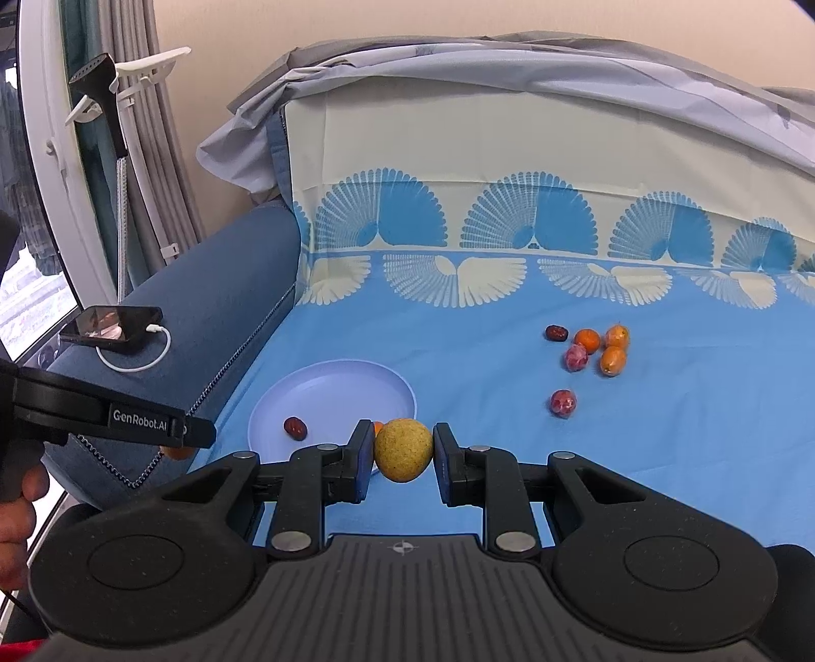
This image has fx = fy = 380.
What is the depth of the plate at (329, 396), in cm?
46.1
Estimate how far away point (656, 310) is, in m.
0.537
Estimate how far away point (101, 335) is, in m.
0.344
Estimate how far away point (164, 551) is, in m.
0.047
